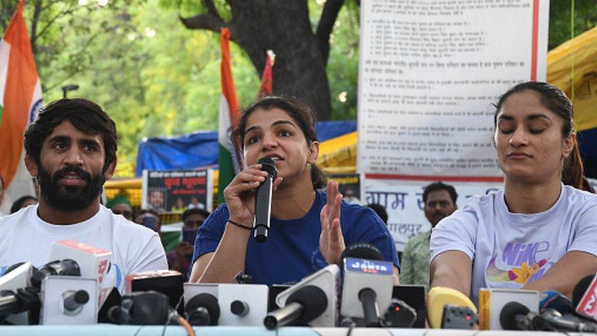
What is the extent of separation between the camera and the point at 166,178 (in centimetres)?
1173

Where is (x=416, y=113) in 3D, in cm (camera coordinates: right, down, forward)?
(97, -45, 859)

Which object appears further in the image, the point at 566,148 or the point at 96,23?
the point at 96,23

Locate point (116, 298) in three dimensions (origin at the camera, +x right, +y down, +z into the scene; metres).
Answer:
(-0.55, 0.39, 3.15)

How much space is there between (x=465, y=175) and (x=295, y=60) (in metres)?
5.15

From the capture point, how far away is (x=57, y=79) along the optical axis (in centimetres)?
2686

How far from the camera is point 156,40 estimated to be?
31.9 metres

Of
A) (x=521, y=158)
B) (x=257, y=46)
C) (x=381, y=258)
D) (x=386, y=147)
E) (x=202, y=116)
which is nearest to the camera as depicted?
(x=381, y=258)

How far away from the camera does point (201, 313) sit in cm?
299

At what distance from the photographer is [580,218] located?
390cm

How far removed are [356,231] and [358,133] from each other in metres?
4.59

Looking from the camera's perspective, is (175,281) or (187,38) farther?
(187,38)

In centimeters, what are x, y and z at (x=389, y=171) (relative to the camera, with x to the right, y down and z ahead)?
(76, 3, 880)

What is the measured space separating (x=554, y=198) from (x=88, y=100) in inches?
79.6

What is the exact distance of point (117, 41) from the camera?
31.2 meters

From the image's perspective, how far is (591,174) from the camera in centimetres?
1057

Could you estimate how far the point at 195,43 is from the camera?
3173 cm

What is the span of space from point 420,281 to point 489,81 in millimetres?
1730

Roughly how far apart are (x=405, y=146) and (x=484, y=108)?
71cm

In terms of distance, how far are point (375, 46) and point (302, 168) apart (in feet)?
14.8

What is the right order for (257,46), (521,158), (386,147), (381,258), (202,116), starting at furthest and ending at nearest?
(202,116), (257,46), (386,147), (521,158), (381,258)

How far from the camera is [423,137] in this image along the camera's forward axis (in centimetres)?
861

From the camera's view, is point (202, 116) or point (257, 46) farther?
point (202, 116)
